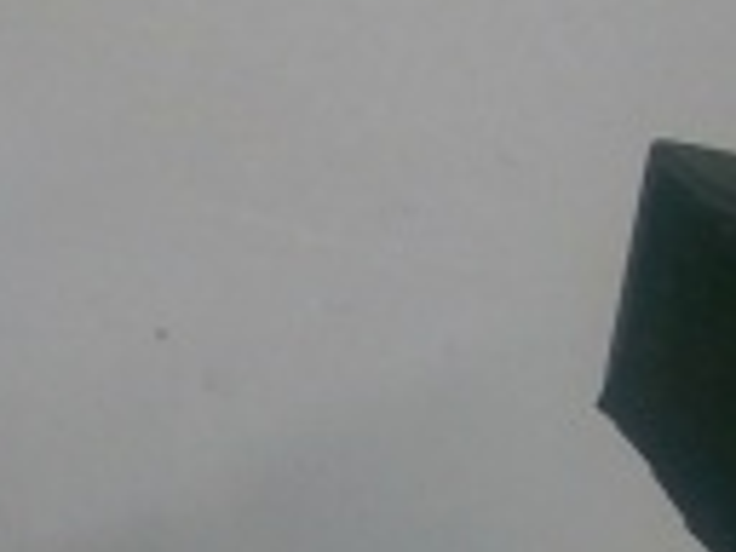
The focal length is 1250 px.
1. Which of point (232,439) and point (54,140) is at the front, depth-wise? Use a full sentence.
Of point (232,439) and point (54,140), the lower depth value goes to point (232,439).
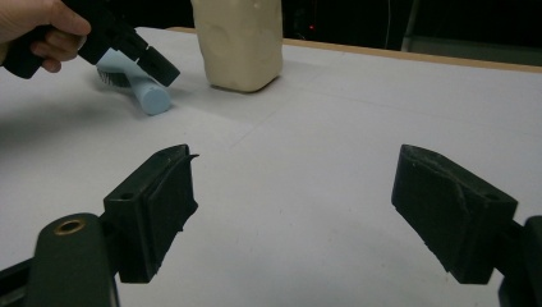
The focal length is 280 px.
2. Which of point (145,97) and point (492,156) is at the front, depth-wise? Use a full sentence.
Of point (145,97) and point (492,156), the lower depth value goes to point (492,156).
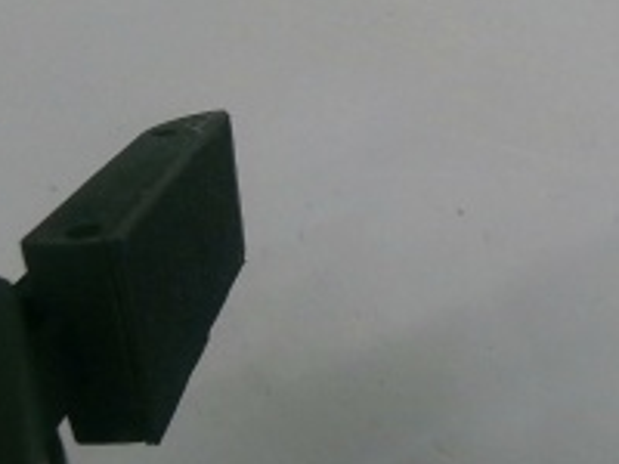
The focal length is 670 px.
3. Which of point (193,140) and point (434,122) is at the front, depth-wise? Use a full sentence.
Of point (193,140) and point (434,122), the lower depth value goes to point (193,140).
